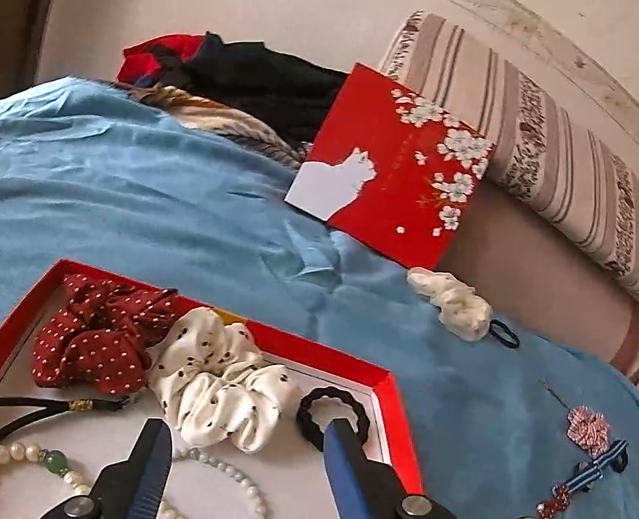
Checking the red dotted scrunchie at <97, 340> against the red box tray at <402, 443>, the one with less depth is the red dotted scrunchie.
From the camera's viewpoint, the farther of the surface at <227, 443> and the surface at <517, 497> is the surface at <517, 497>.
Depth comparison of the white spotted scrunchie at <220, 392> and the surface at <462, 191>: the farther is the surface at <462, 191>.
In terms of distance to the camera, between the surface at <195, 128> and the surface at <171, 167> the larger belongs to the surface at <195, 128>.
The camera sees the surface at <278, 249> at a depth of 16.5in.
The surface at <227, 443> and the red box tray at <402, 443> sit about 4.7in from each other.
